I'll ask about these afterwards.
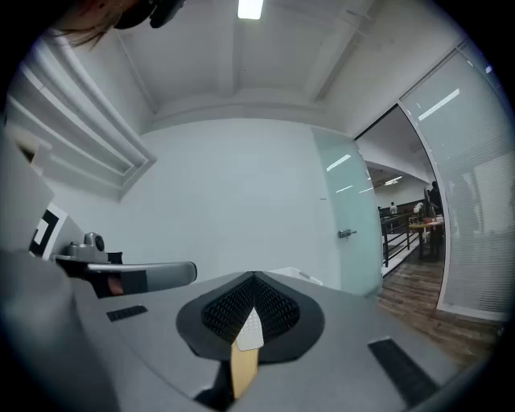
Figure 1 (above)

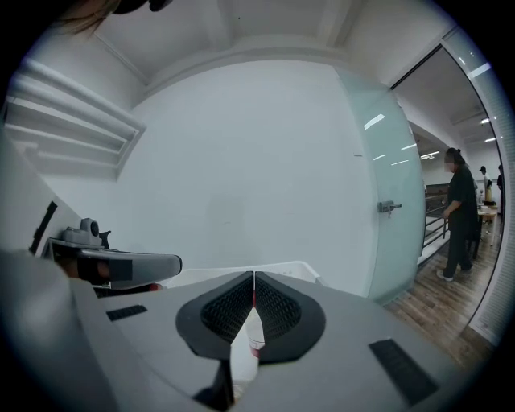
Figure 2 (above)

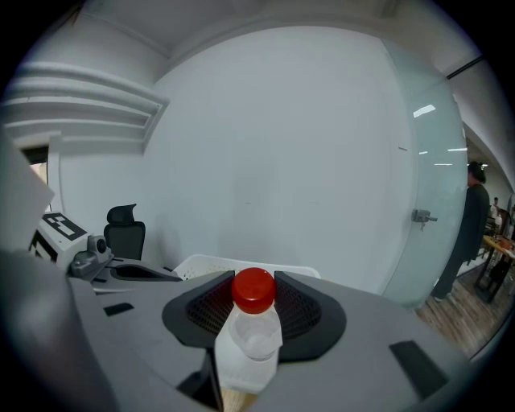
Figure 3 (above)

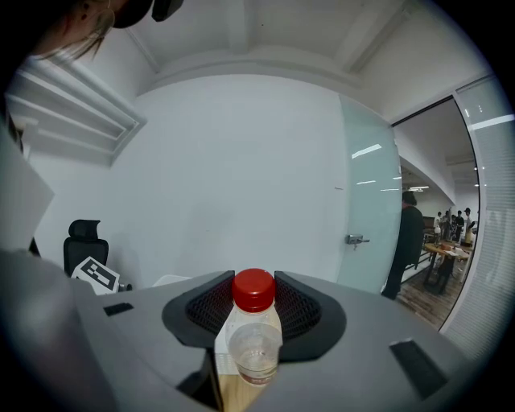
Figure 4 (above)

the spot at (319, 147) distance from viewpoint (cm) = 87.6
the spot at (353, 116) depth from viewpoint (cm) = 79.3
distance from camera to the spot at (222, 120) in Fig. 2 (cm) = 77.1
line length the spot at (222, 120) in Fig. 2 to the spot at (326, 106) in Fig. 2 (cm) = 84.0
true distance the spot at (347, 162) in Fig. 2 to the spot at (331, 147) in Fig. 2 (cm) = 17.4
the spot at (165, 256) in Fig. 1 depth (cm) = 92.4
